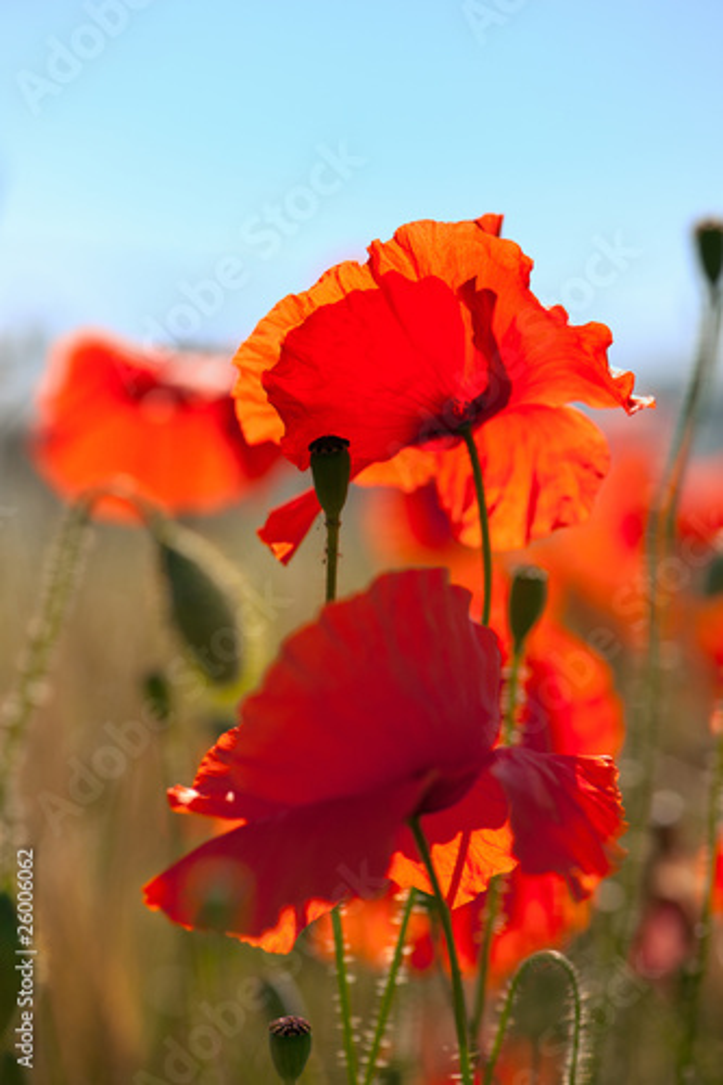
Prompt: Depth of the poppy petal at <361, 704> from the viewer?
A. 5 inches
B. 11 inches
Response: B. 11 inches

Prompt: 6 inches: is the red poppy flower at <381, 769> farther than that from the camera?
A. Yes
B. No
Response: A. Yes

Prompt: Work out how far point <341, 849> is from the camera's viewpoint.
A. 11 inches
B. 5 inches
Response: A. 11 inches

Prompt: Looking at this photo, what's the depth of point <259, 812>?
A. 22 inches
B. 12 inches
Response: B. 12 inches

